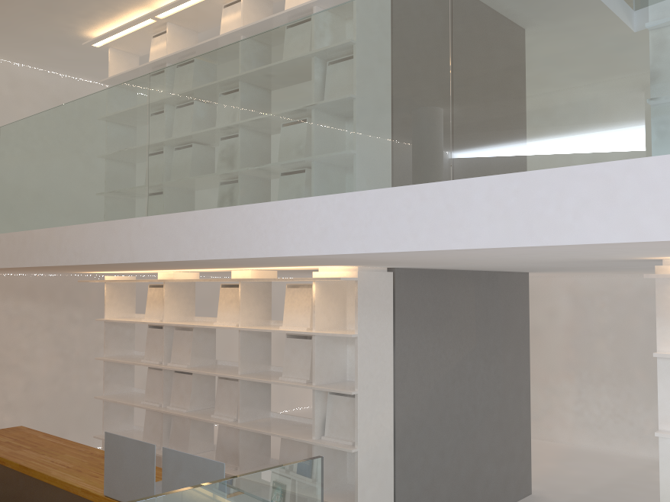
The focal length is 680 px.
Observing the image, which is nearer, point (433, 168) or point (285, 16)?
point (433, 168)

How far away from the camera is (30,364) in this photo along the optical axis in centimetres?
667

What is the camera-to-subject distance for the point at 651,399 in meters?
6.74

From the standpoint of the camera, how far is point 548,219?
1.94 metres

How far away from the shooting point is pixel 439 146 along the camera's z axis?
2322mm

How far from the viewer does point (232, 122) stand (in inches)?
121

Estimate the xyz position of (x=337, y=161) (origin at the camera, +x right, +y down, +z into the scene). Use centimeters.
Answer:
(1, -35, 263)

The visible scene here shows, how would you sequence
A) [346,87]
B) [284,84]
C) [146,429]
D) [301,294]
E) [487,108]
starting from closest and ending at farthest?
[487,108]
[346,87]
[284,84]
[301,294]
[146,429]

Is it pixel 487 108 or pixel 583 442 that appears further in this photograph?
pixel 583 442

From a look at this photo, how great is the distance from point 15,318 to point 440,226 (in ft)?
18.4

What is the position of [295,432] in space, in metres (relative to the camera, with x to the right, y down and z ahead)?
(-0.25, 1.16, 4.34)

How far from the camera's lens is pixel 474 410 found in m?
4.89

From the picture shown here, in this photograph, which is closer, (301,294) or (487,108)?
(487,108)

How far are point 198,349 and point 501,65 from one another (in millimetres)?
3617

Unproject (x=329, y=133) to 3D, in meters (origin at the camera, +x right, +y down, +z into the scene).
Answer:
(-0.02, -0.46, 2.67)

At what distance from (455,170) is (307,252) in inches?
25.5

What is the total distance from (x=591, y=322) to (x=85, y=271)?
5.07 m

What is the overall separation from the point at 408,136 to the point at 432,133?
0.33 feet

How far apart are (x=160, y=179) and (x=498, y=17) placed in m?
1.91

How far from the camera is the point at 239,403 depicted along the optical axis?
4654 mm

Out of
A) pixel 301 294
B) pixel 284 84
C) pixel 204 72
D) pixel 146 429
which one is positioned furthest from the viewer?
pixel 146 429

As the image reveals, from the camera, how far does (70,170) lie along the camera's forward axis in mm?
4039

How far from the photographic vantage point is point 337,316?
170 inches
